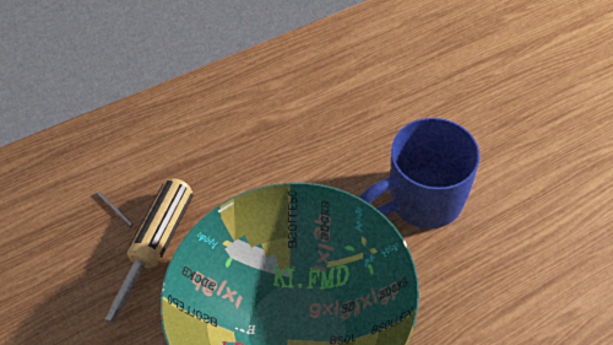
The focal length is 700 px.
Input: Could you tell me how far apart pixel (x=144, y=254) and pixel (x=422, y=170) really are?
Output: 25.1cm
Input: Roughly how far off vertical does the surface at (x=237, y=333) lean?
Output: 44°
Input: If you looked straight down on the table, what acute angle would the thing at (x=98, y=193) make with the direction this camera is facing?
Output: 40°
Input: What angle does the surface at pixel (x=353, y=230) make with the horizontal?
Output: 56°
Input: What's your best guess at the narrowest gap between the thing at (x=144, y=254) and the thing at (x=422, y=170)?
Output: 14.3cm
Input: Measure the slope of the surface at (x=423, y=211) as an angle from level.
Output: 87°
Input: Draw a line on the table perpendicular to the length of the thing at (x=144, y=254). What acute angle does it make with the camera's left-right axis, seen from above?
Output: 23°
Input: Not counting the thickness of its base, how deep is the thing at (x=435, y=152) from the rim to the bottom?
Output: 6.5cm
